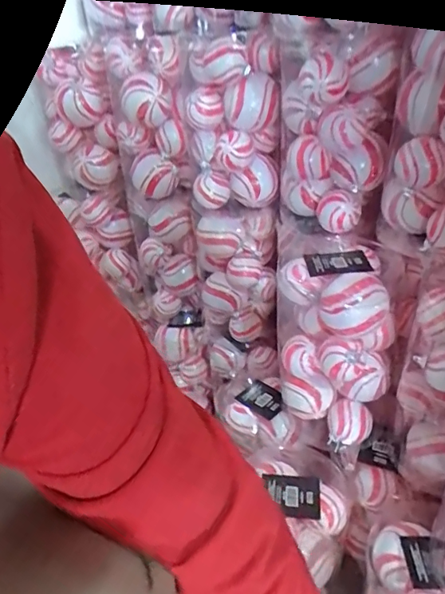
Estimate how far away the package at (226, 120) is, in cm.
58.7
